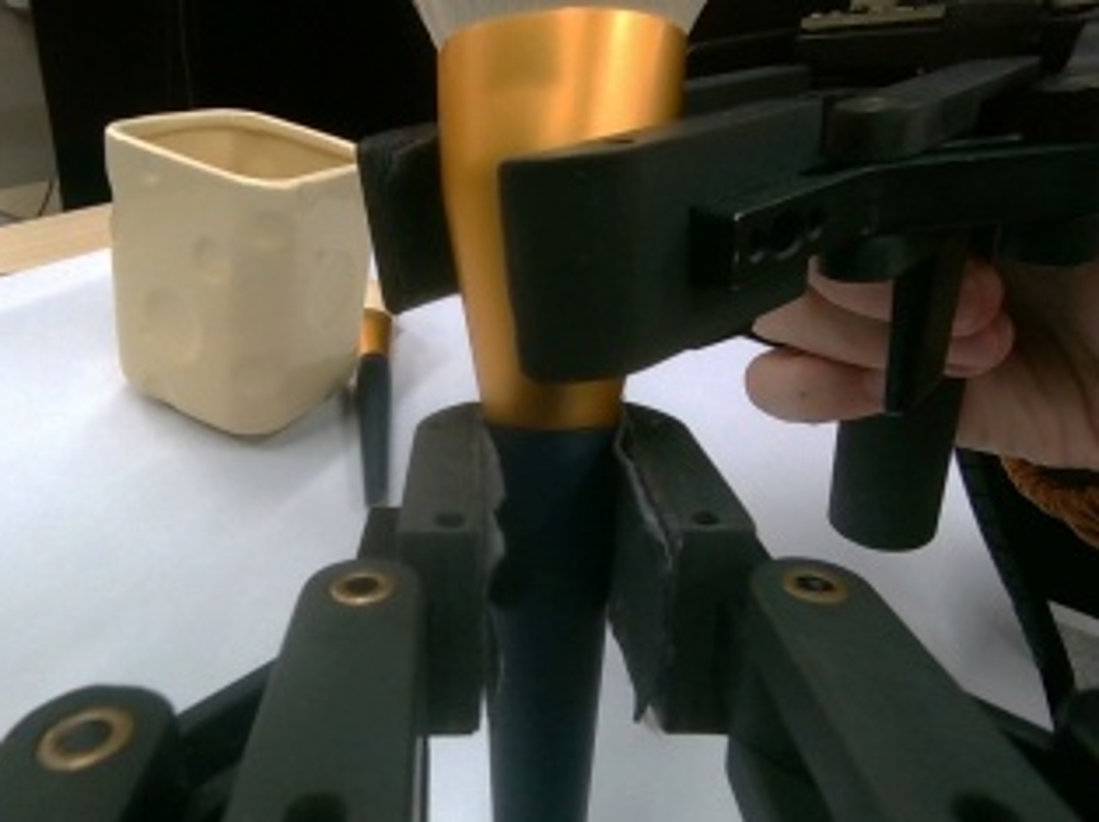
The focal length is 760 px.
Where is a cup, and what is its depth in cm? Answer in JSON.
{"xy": [239, 201], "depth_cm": 25.3}
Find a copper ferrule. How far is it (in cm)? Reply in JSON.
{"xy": [558, 78], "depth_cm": 7.3}
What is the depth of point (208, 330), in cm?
28.0
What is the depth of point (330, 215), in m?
0.279
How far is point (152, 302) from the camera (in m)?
0.284
